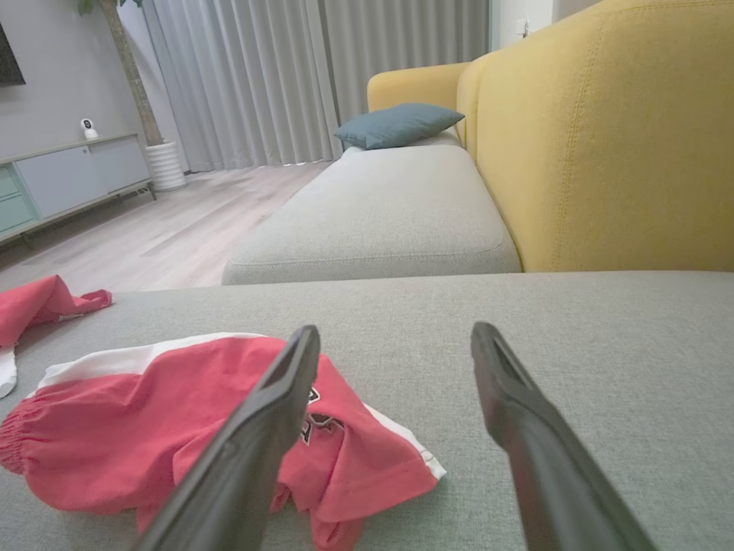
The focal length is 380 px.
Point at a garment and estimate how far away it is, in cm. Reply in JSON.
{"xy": [105, 437], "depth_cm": 21.7}
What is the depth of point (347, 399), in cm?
20.4
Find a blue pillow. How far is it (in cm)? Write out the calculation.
Pixel: (391, 127)
Edge pixels: (343, 140), (453, 111)
Size in the image = √((453 − 343)² + (140 − 111)²) = 114 px
Real size ≈ 52.4 cm
Distance = focal length × real size / size in the image = 380 × 52.4 / 114 = 174.7 cm
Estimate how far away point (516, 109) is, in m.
0.741
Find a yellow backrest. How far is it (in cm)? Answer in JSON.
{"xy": [638, 109], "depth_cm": 44.9}
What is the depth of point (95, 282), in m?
1.571
